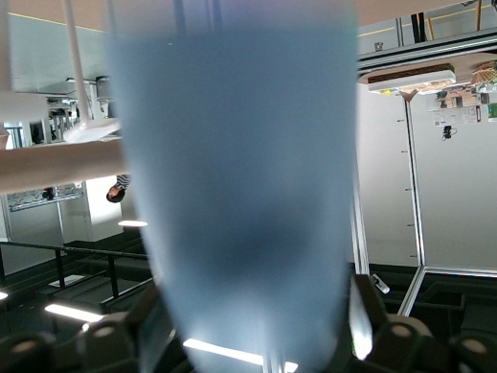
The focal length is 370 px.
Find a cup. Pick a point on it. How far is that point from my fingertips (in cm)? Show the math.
Where the fingertips would meet: at (266, 287), depth ~ 16.4 cm
Cup: at (238, 181), depth ~ 10.7 cm
Forward = object depth - fingertip depth = 10.7 - 16.4 = -5.7 cm
Right of the fingertips ~ -0.4 cm
Down from the fingertips ~ -5.2 cm
Total distance = sqrt(forward**2 + right**2 + down**2) = sqrt((-5.7)**2 + (-0.4)**2 + (-5.2)**2) = 7.7 cm
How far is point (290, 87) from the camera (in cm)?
10.7
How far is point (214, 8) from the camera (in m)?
0.104
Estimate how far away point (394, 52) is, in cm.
120.6
